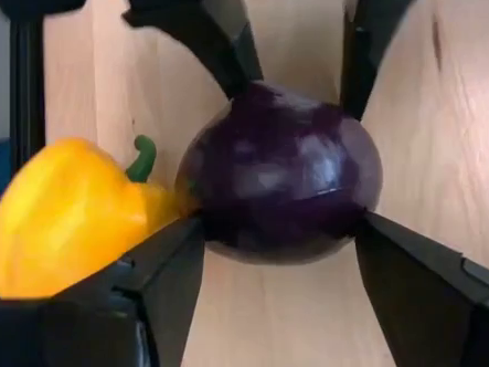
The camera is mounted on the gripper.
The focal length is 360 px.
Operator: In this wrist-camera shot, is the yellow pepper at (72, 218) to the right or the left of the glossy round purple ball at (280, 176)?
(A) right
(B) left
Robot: B
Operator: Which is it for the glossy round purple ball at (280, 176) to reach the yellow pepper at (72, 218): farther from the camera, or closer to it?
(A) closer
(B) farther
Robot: B
